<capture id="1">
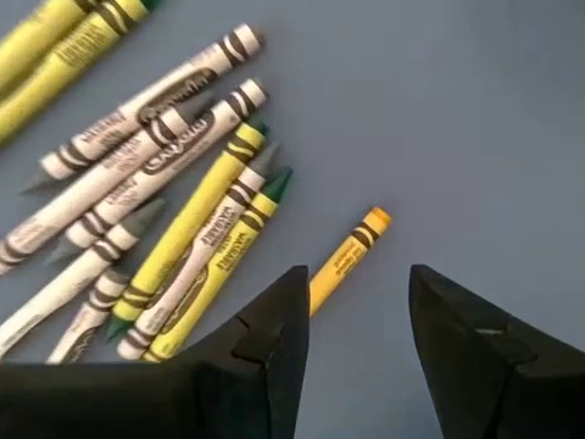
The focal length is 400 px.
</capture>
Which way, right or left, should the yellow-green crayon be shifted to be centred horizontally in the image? right
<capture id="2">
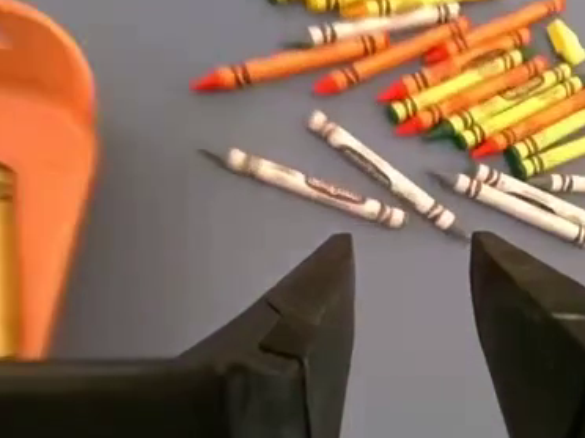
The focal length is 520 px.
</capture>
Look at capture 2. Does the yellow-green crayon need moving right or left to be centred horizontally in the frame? left
